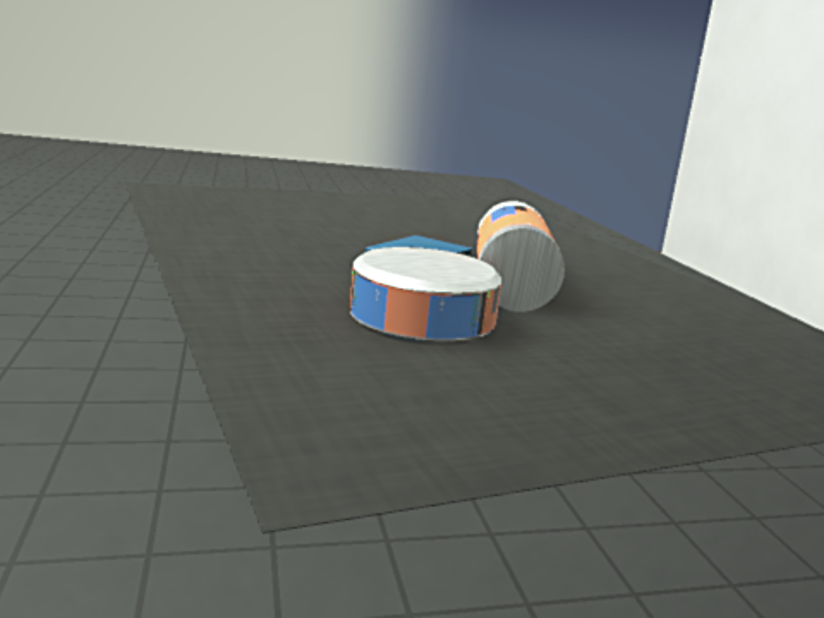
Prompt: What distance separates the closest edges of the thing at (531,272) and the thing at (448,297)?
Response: 1.1 cm

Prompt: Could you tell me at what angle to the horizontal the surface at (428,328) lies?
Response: 90 degrees

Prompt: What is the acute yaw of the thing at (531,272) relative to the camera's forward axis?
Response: 2 degrees

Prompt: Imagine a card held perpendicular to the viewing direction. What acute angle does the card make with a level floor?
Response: 73 degrees

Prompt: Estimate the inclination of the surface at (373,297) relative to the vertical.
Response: 0 degrees

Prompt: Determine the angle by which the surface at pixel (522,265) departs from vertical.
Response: 0 degrees

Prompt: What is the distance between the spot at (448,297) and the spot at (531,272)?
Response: 9.8 cm

